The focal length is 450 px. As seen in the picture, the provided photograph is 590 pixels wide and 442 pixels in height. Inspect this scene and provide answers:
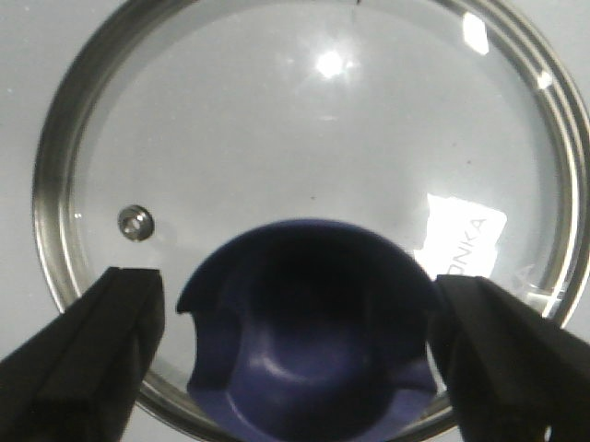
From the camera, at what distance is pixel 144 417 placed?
6.79 inches

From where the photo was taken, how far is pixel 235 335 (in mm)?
108

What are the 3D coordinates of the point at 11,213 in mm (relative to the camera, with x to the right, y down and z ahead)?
(-94, 4, 151)

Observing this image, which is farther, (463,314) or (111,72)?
(111,72)

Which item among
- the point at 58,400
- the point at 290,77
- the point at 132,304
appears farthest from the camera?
the point at 290,77

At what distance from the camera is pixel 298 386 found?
0.12 meters

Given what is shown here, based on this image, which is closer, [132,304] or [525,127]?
[132,304]

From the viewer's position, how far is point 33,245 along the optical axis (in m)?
0.15

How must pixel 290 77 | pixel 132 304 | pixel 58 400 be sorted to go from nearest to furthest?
pixel 58 400
pixel 132 304
pixel 290 77

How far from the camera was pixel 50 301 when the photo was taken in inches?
6.34

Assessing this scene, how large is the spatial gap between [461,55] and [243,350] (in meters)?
0.10

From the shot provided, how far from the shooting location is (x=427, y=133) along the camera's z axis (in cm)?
14.0

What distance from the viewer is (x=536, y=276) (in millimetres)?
155

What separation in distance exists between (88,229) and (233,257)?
0.08 metres

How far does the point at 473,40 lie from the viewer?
130 millimetres

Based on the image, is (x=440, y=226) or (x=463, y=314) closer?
(x=463, y=314)

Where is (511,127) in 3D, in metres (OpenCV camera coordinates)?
(0.066, -0.022, 0.139)

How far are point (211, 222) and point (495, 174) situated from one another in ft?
0.30

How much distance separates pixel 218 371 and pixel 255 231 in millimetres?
36

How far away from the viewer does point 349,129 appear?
140 mm

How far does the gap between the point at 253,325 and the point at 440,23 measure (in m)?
0.10

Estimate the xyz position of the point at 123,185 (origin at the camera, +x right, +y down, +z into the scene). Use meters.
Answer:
(-0.056, -0.005, 0.147)
